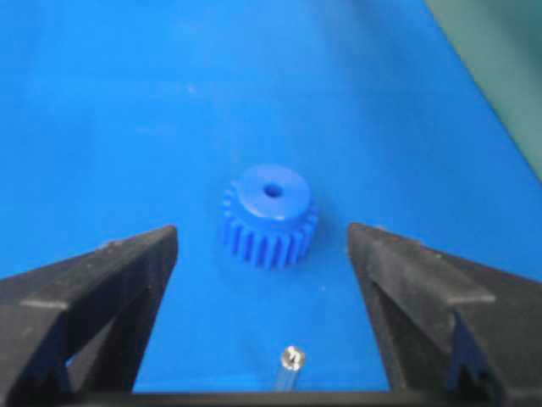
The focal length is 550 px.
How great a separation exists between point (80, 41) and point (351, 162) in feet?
0.919

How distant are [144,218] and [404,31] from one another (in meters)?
0.391

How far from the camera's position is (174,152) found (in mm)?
430

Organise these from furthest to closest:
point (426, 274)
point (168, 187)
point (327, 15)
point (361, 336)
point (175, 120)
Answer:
point (327, 15), point (175, 120), point (168, 187), point (361, 336), point (426, 274)

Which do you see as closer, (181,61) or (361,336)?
(361,336)

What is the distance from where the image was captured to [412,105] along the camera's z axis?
51.8 cm

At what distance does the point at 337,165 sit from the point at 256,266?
0.126 m

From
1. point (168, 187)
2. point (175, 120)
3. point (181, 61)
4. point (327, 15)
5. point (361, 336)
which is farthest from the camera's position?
point (327, 15)

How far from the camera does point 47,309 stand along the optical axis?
87mm

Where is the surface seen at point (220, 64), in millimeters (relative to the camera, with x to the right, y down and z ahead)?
(-45, -140, 523)

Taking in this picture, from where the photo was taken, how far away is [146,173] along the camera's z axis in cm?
41.0

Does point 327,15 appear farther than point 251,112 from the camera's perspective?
Yes

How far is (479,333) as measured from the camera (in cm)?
8.0

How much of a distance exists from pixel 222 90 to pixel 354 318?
0.249 m

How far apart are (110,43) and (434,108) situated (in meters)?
0.313

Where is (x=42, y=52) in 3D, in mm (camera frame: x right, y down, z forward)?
(-204, -144, 498)

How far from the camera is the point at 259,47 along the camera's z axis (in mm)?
551

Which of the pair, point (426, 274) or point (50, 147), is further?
point (50, 147)

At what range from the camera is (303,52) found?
55.6 centimetres

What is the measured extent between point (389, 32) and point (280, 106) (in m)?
0.200

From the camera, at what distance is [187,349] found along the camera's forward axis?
318 millimetres

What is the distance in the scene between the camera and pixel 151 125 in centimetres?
44.8

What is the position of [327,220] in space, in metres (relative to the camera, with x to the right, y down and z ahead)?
(0.044, 0.007, 0.401)
